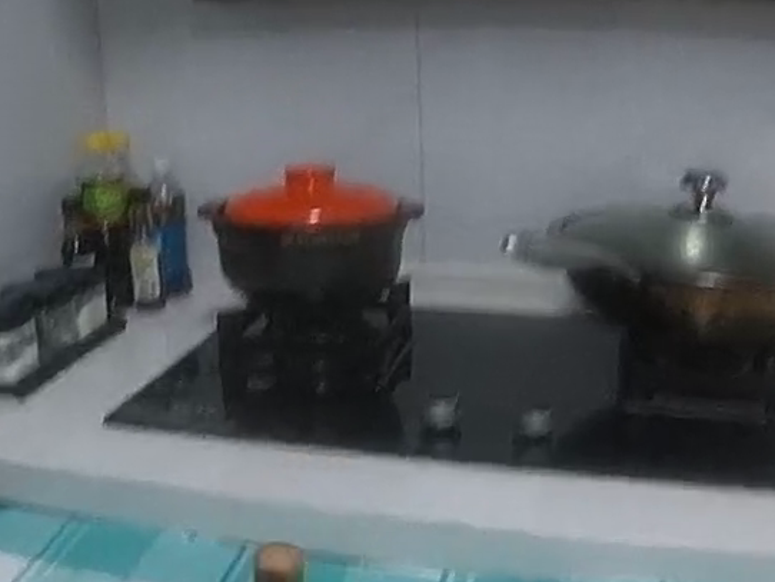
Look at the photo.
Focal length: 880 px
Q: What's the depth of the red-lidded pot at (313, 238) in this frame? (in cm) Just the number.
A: 88.9
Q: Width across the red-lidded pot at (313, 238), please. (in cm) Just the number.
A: 20.2
